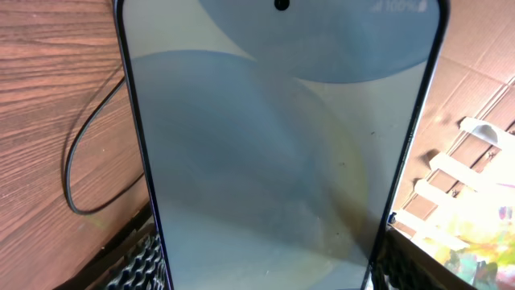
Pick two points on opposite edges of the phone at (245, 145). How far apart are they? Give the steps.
Real size ≈ 7.5 cm
Endpoints: (140, 145), (409, 145)
Apparent size = 409 - 140 = 269 px
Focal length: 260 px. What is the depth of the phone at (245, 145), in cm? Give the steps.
Distance = focal length · real size / apparent size = 260 · 7.5 / 269 = 7.2 cm
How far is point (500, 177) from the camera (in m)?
0.842
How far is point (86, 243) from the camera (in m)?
0.381
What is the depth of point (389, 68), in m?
0.063
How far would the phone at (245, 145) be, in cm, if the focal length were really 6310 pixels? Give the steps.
Distance = focal length · real size / apparent size = 6310 · 7.5 / 269 = 175.9 cm
